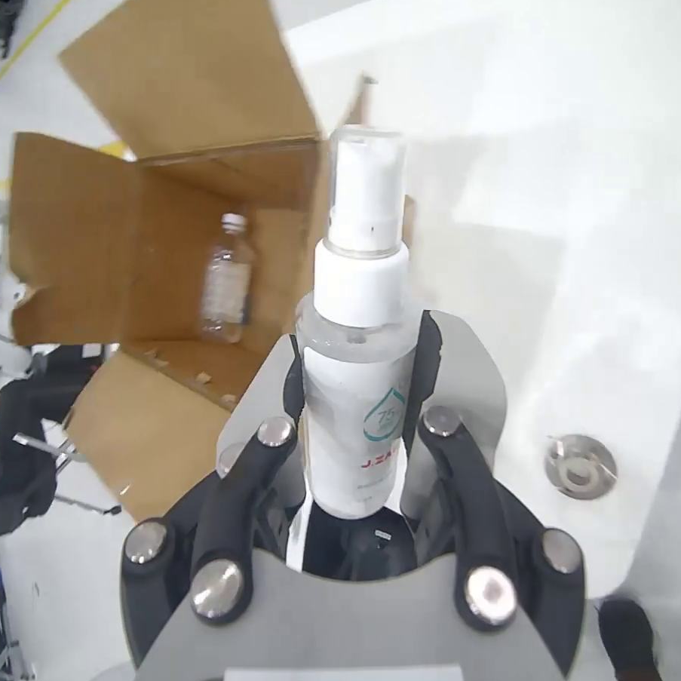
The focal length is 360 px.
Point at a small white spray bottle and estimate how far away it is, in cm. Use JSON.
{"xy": [357, 328], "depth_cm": 9.8}
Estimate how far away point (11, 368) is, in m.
1.852
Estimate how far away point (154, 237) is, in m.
0.468
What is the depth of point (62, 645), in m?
2.877
